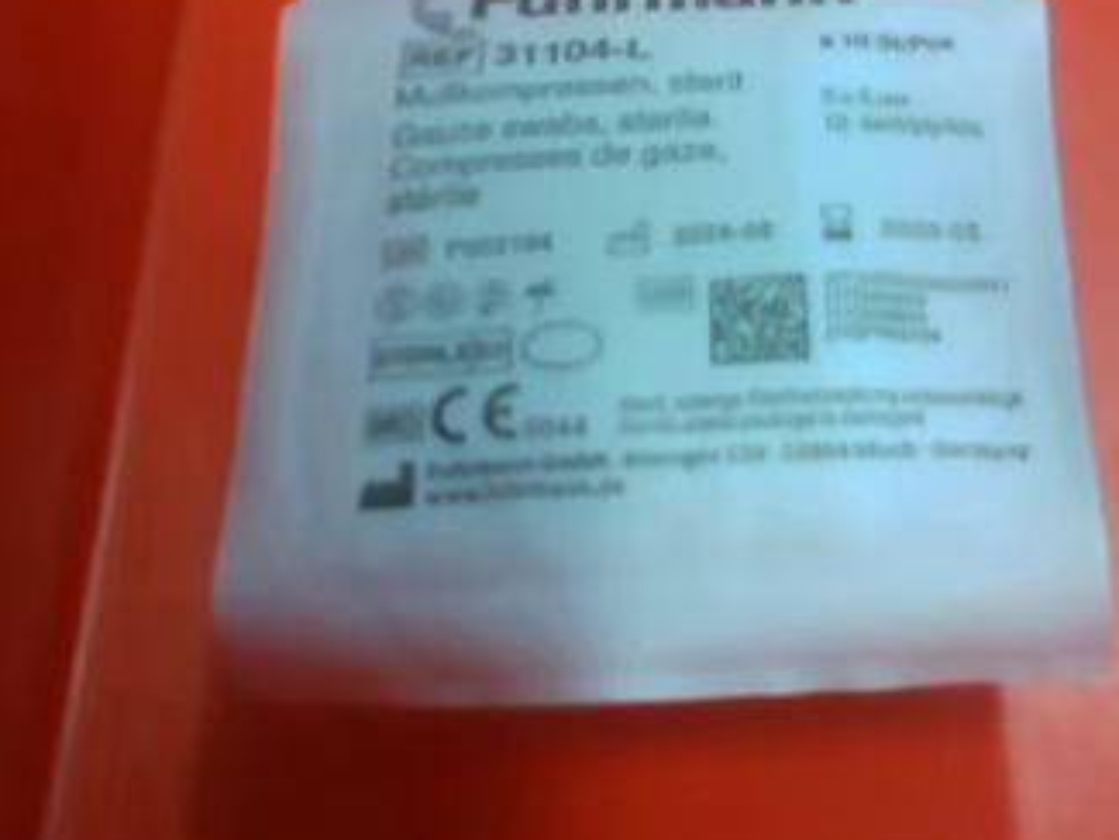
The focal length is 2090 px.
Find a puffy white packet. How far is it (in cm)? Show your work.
Position in the image: (659, 387)
Endpoints: (260, 305), (1079, 382)
Size in pixels = sqrt((1079 - 260)^2 + (382 - 305)^2) = 823 px
True size: about 6.9 cm
Distance from the camera = focal length * true size / size in pixels = 2090 * 6.9 / 823 = 17.5 cm
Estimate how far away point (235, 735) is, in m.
0.183
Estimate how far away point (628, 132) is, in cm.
18.4
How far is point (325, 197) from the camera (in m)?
0.184
